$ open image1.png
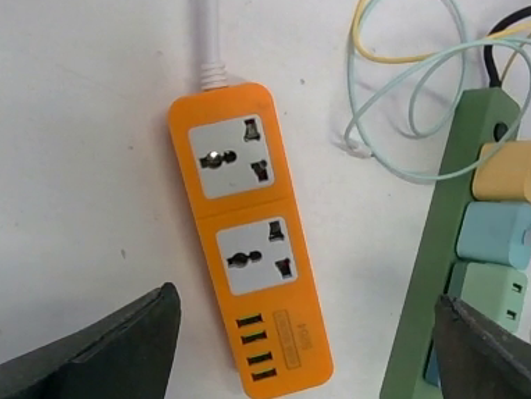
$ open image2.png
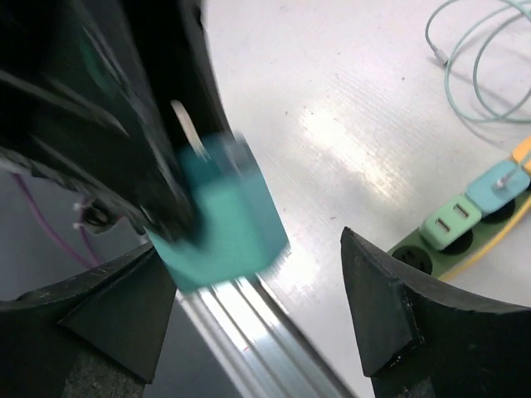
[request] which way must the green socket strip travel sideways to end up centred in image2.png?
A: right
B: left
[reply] B
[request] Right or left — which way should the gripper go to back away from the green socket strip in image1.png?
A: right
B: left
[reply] B
